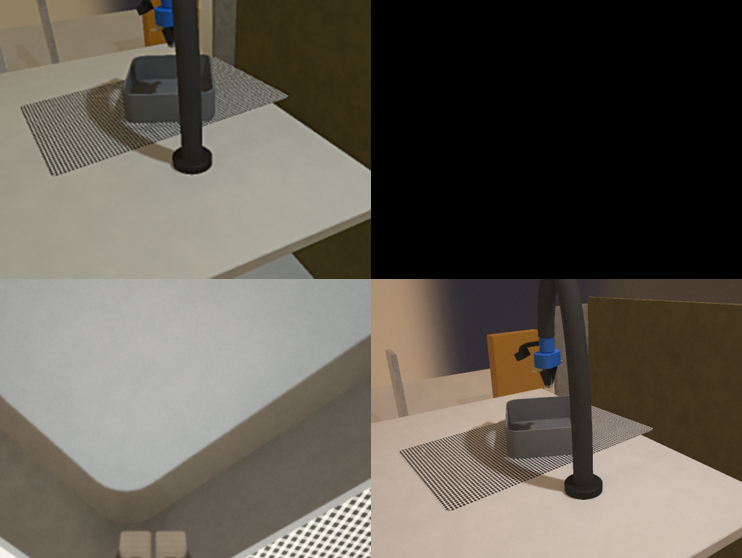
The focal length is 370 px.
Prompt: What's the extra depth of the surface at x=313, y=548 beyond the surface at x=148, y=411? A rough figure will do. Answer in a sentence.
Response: Taking the surface at x=148, y=411 as the reference, the surface at x=313, y=548 is farther away by 85 millimeters.

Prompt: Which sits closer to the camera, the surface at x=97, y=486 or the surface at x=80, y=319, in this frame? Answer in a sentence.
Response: From the camera's viewpoint, the closer of the surface at x=97, y=486 and the surface at x=80, y=319 is the surface at x=80, y=319.

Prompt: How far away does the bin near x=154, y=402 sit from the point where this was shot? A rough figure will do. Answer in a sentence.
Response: The bin near x=154, y=402 is at a depth of 263 millimeters.

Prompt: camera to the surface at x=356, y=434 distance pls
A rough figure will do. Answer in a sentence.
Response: Seen from the camera, the surface at x=356, y=434 lies at a depth of 239 millimeters.

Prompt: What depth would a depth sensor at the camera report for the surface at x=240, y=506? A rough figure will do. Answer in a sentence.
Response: The distance from the camera to the surface at x=240, y=506 is 255 millimeters.

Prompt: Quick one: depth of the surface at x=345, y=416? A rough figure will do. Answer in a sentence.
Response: From the viewpoint of this photo, the surface at x=345, y=416 is 256 millimeters away.

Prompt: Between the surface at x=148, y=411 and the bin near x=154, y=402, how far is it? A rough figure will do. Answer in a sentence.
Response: The vector from the bin near x=154, y=402 to the surface at x=148, y=411 has a length of 8 millimeters.

